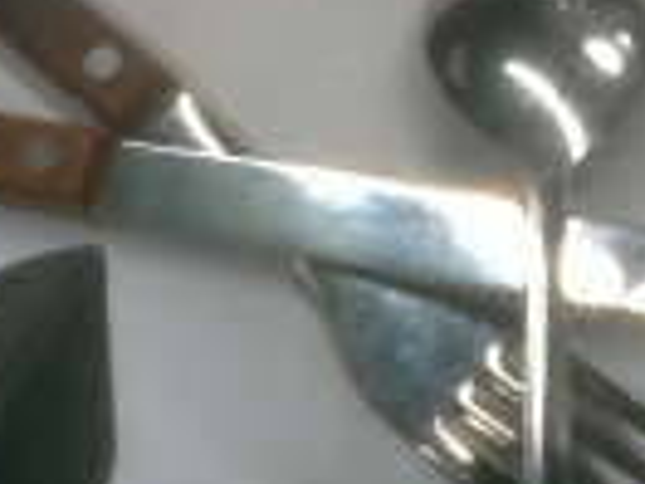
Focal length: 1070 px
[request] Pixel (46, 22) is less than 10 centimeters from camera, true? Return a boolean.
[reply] false
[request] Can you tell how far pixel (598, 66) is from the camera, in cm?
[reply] approximately 15.9 centimeters
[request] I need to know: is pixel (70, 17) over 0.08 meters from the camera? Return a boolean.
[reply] true
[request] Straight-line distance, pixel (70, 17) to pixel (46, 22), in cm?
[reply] approximately 0.4 centimeters
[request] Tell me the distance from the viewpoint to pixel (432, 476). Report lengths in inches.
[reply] approximately 5.9 inches
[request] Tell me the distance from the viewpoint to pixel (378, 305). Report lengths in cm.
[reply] approximately 15.5 centimeters
